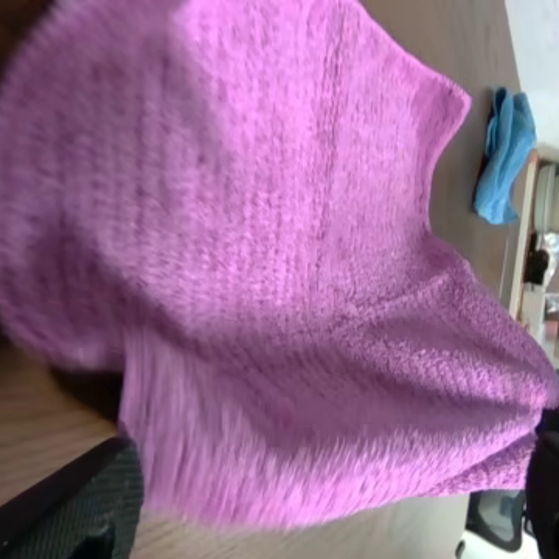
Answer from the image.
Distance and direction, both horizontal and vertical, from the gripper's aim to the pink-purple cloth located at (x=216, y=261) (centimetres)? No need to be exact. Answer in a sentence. 3 cm left and 1 cm up should do it.
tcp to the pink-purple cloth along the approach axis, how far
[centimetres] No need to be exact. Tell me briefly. Around 8 cm to go.
